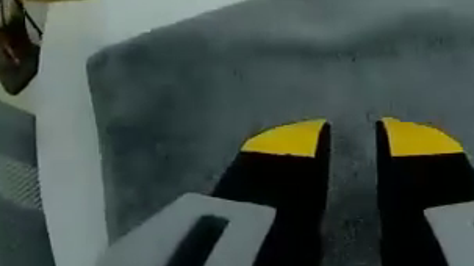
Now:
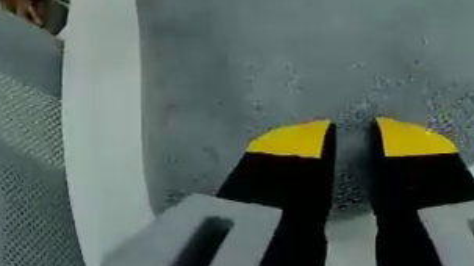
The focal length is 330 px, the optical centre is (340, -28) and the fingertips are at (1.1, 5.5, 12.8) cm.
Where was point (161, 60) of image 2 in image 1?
[122, 157]
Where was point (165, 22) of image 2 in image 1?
[116, 120]
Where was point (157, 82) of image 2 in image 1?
[118, 180]
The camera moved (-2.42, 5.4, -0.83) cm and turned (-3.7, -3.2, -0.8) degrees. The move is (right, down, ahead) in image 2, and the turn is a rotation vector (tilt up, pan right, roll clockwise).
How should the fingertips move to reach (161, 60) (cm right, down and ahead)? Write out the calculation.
In image 1: (122, 157)
Lens distortion: too large to triangulate
Depth ≈ 16.3 cm
Right of the camera ≈ -10.2 cm
Down from the camera ≈ 5.0 cm
From the fingertips = (right, down, depth) - fingertips = (-10.2, 5.0, 16.3) - (1.1, 5.5, 12.8) = (-11.3, -0.5, 3.5) cm
Is that point where the fingertips would close? no
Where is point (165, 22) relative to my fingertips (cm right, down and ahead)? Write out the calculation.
In image 1: (116, 120)
Lens distortion: too large to triangulate
Depth ≈ 18.1 cm
Right of the camera ≈ -10.8 cm
Down from the camera ≈ 3.1 cm
From the fingertips = (right, down, depth) - fingertips = (-10.8, 3.1, 18.1) - (1.1, 5.5, 12.8) = (-11.9, -2.4, 5.3) cm
Is that point where the fingertips would close? no
